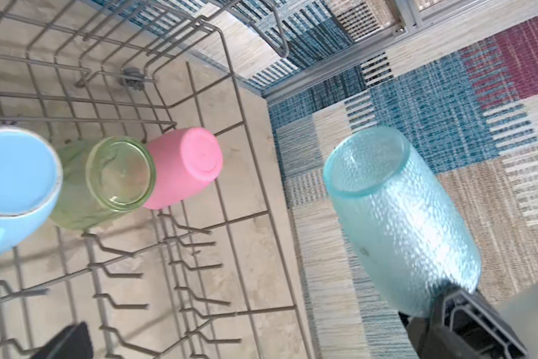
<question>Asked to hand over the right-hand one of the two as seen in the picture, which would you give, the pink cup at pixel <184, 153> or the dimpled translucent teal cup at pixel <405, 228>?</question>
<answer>the dimpled translucent teal cup</answer>
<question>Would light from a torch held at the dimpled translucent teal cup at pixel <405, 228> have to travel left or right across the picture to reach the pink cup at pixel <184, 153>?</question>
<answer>left</answer>
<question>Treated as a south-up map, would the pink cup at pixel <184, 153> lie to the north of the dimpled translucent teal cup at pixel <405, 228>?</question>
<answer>no</answer>
